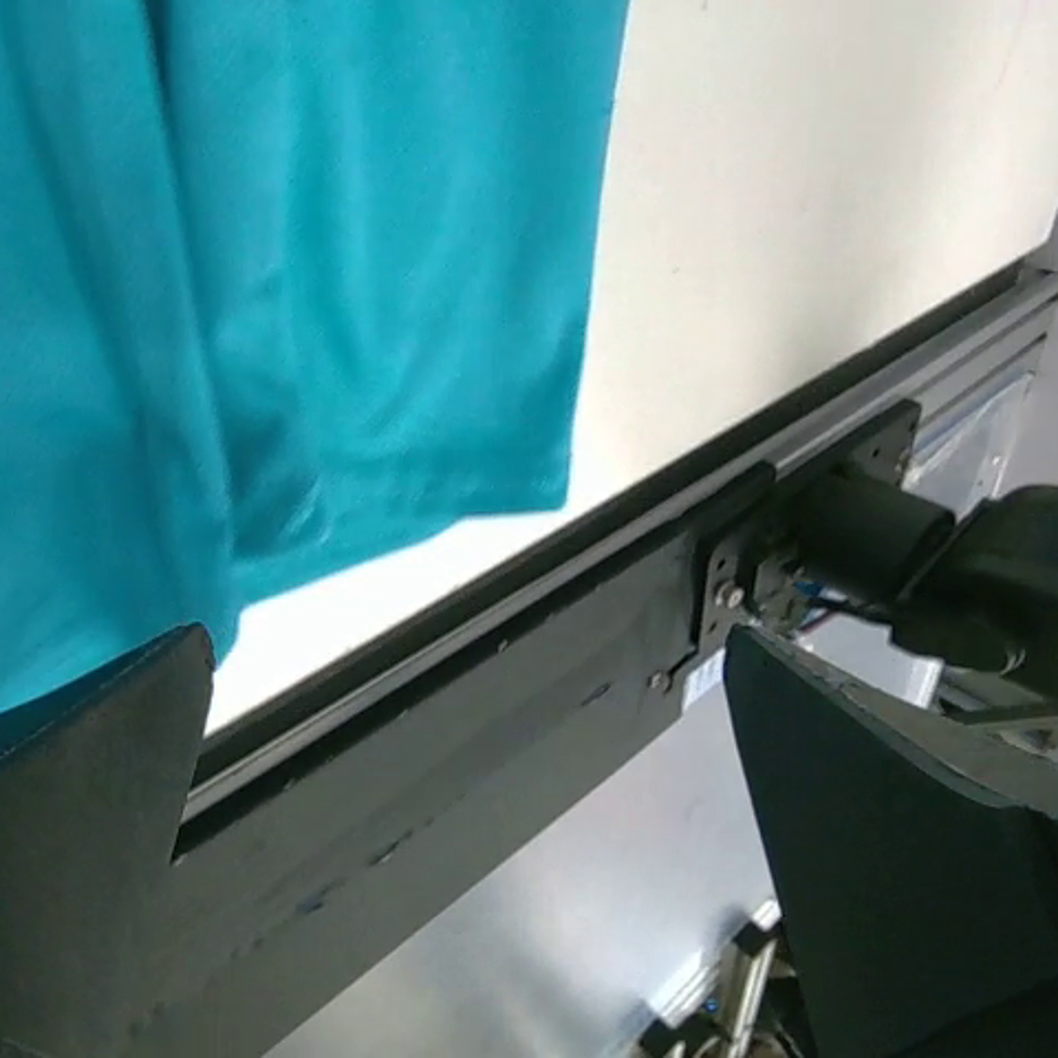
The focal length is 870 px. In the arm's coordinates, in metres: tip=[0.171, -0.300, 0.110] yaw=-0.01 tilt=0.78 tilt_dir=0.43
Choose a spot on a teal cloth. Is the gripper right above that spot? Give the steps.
Teal cloth: pixel (173, 307)
Going straight down, the gripper lands at: (212, 459)
Gap right in the image ≈ -0.002 m
Gap up in the image ≈ 0.037 m
Image right, in the arm's axes = (cos(yaw), sin(yaw)) = (cos(-0.01), sin(-0.01)) = (1.000, -0.010)
Image up, in the arm's axes = (-sin(yaw), cos(yaw)) = (0.010, 1.000)
Move = gap right × image right + gap up × image up = -0.002 × (1.000, -0.010) + 0.037 × (0.010, 1.000) = (-0.002, 0.037) m
Goal = tip + move = (0.171, -0.300) + (-0.002, 0.037) = (0.169, -0.263) m
Length of the move = √((-0.002)² + 0.037²) = 0.037 m
Lined up (within 0.02 m)? 0.037 ≥ 0.02, so no
